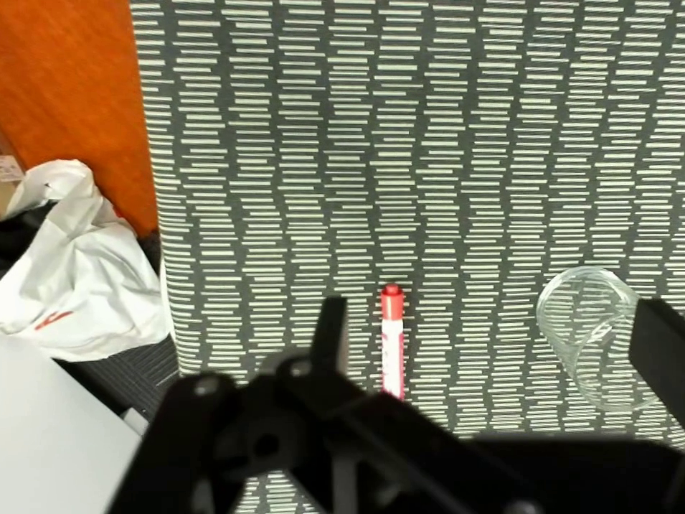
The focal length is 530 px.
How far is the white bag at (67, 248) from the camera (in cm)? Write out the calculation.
Actual size ≈ 32.2 cm
Edge pixels: (43, 349), (87, 166)
Size in pixels = √((87 − 43)² + (349 − 166)²) = 188 px
Distance from the camera = focal length × actual size ÷ size in pixels = 530 × 32.2 ÷ 188 = 90.8 cm
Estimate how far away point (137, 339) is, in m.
0.945
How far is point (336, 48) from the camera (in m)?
0.363
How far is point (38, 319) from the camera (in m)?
0.793
